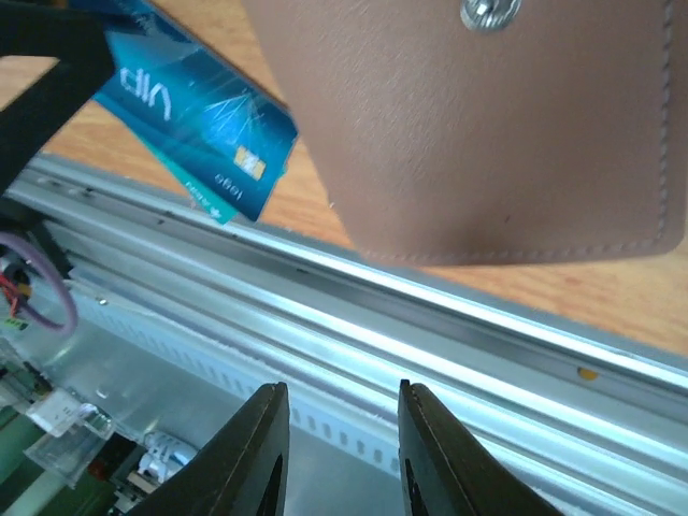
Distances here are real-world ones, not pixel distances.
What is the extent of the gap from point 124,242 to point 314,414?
146 mm

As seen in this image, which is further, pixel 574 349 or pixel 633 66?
pixel 574 349

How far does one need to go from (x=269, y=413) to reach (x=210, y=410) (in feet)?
1.022

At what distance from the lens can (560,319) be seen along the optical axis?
0.481 ft

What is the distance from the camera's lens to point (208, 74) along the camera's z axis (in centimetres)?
12.6

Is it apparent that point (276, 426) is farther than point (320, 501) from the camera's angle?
No

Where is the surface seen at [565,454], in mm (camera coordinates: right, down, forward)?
(87, 77, 161)

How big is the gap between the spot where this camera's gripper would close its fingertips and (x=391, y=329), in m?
0.078

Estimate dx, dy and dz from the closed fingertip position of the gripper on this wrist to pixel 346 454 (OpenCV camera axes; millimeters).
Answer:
(3, 93, 172)

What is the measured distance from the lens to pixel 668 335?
0.110 m

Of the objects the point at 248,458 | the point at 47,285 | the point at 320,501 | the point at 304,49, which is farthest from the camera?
the point at 320,501

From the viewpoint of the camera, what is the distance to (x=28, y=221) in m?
0.262

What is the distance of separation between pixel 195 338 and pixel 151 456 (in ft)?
1.094

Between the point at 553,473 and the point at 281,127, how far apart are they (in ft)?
0.565

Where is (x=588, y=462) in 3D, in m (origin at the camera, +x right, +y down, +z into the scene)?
(0.093, 0.078, 0.158)

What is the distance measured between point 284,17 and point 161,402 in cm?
41.9

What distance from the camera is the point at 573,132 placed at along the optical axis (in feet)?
0.260

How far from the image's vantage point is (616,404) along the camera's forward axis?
0.467 feet

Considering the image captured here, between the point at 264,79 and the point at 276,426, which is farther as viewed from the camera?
the point at 264,79

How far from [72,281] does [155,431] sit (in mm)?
330

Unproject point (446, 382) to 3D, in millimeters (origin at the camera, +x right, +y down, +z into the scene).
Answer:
(43, 52, 172)

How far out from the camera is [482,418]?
0.568ft

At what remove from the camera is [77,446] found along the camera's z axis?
642 mm

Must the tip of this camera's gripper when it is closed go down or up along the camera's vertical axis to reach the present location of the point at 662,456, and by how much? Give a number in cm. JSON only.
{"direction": "down", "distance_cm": 3.3}

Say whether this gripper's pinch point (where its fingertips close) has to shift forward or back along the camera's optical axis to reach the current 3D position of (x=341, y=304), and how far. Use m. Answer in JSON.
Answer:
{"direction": "forward", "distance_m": 0.086}

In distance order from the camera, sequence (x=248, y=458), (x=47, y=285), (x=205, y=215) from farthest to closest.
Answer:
(x=47, y=285)
(x=205, y=215)
(x=248, y=458)

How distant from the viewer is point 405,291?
17.4 centimetres
